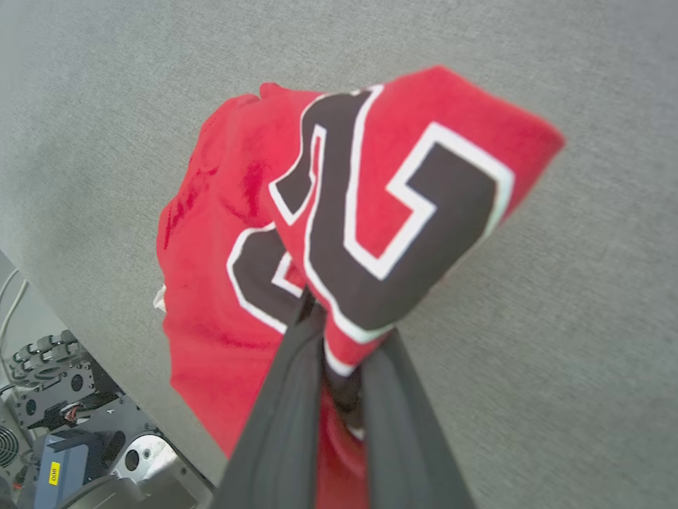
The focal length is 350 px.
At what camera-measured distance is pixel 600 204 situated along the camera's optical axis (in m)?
0.189

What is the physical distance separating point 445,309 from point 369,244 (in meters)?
0.149

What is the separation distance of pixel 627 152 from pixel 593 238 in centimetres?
5.5

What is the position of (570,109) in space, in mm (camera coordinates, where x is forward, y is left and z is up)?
(205, -139, 87)

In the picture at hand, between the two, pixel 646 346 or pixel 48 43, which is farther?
pixel 48 43

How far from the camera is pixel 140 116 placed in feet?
0.960

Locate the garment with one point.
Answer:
(224,213)

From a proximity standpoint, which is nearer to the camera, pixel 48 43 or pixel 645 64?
pixel 645 64

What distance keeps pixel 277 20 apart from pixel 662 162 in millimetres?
286

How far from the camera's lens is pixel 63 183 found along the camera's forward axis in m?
0.309

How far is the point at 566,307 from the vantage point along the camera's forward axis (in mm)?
184

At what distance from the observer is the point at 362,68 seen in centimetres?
24.6

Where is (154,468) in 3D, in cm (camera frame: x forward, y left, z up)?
(47.7, 26.0, -30.1)

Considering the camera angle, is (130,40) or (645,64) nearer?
(645,64)

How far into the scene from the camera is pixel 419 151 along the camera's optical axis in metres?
0.063

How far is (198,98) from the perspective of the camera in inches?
10.97

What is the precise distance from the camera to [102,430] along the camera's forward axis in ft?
1.734

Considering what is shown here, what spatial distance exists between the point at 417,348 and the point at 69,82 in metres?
0.409
